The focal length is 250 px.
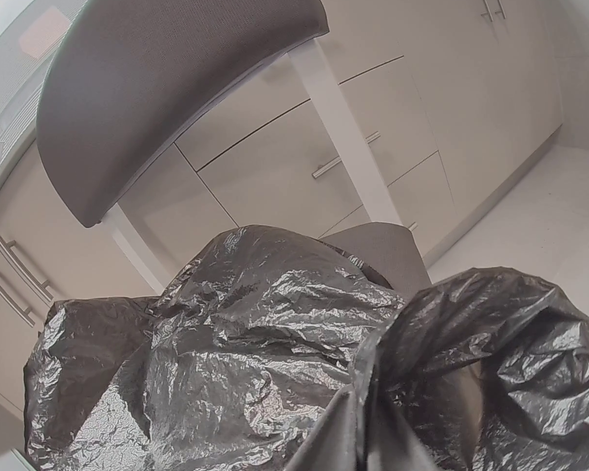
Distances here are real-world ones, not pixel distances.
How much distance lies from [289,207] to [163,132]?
263mm

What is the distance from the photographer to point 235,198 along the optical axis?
426 millimetres

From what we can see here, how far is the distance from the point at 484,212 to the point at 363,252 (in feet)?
2.538

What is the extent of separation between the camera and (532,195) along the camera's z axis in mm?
620

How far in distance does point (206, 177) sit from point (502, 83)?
2.583ft

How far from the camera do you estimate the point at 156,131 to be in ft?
0.731

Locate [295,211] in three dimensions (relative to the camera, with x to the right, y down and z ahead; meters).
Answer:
(0.002, -0.043, 0.462)

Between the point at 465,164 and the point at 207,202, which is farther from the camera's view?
the point at 465,164

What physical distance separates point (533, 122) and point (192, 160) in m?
1.005

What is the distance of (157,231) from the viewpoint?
40.4 centimetres

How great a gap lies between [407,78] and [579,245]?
2.031ft

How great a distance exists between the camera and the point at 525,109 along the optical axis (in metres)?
0.549

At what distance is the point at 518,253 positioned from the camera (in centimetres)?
51.2

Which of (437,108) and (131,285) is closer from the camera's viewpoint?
(131,285)

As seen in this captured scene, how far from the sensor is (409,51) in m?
0.418

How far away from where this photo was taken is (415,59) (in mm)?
426

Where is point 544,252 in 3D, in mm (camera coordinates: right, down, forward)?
(649, 31, 454)

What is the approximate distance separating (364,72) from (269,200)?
292 mm

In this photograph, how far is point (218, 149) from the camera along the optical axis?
0.397m

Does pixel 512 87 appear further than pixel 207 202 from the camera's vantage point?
Yes

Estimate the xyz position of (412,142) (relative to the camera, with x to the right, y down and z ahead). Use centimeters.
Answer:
(24.3, -20.5, 48.4)
